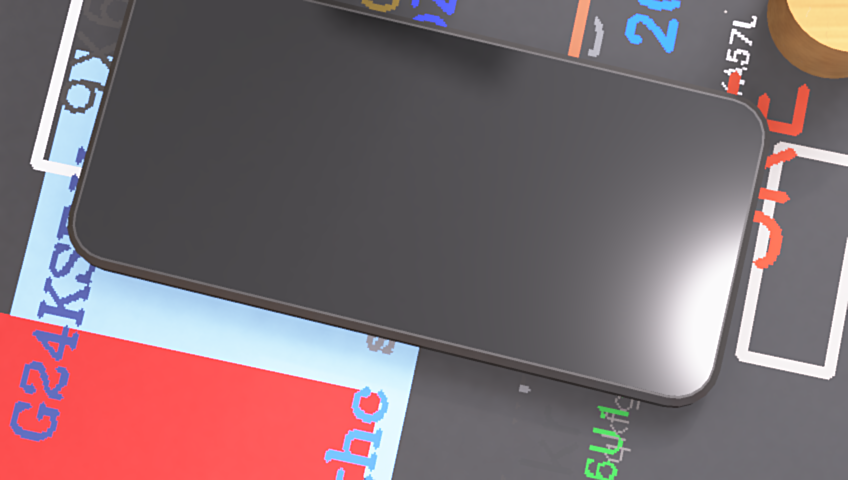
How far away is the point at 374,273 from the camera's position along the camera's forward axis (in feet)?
1.289

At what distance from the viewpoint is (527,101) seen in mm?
398

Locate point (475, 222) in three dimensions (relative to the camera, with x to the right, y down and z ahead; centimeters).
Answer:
(1.1, -0.4, 39.4)

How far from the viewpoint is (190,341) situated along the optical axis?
0.399 metres

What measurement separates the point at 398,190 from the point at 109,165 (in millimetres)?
62

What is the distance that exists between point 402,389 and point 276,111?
0.066 m

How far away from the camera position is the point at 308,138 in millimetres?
398

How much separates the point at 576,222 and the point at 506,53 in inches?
1.57

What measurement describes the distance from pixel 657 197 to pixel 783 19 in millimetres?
46

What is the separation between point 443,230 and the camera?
1.293ft

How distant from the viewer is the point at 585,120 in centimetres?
39.7

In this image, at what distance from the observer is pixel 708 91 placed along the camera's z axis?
0.399 metres

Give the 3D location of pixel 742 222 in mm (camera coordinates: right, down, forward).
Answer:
(68, -4, 393)

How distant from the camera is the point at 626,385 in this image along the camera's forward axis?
0.388 m

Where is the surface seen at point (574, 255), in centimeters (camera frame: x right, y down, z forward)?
(3.2, 0.3, 39.3)

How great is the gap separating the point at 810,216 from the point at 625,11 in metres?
0.061

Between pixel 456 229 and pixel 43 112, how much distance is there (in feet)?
0.314

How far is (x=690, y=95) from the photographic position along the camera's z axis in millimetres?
398
